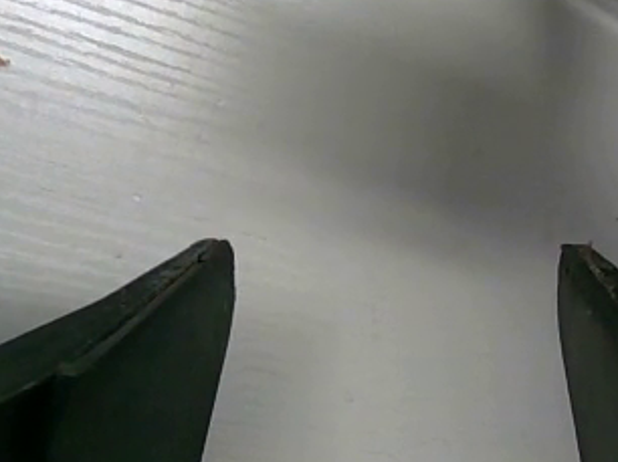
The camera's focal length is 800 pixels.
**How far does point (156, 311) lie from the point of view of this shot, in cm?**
11.1

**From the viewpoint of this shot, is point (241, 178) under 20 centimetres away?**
no

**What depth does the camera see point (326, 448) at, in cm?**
26.9

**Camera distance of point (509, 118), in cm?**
28.8

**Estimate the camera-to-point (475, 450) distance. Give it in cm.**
29.4

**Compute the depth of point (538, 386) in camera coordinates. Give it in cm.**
30.5

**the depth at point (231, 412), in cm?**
25.4

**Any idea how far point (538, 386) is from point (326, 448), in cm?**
9.1

